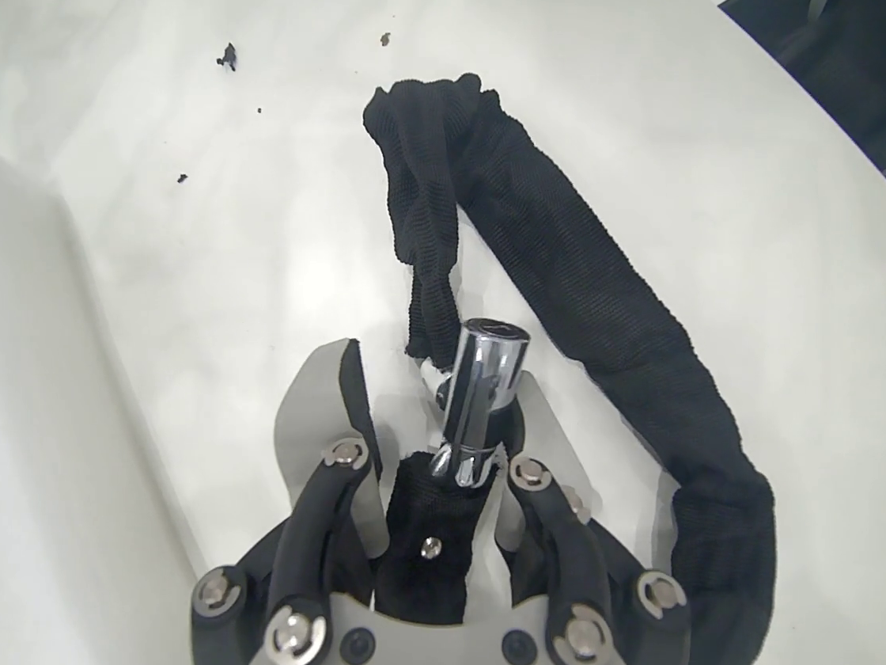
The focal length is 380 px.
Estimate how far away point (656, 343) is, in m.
0.112
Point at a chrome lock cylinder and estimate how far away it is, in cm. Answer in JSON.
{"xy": [482, 388], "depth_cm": 10.3}
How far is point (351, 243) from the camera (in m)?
0.150
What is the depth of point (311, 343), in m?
0.146
